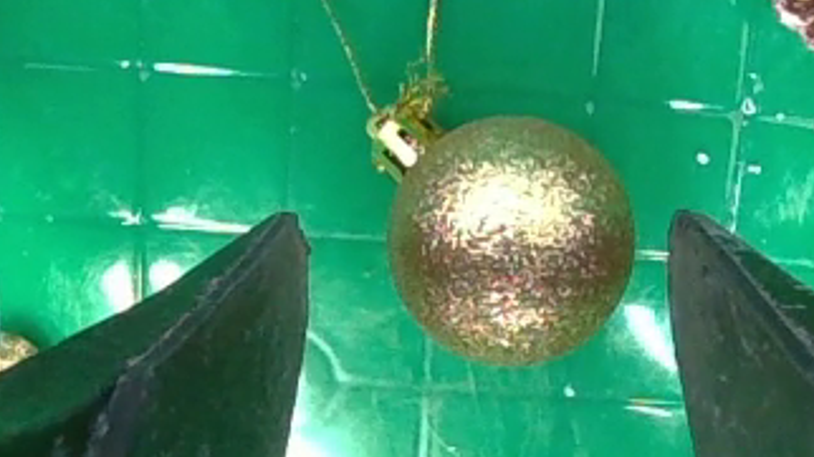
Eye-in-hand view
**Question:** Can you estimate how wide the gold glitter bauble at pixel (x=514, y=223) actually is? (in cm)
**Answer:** 3.6 cm

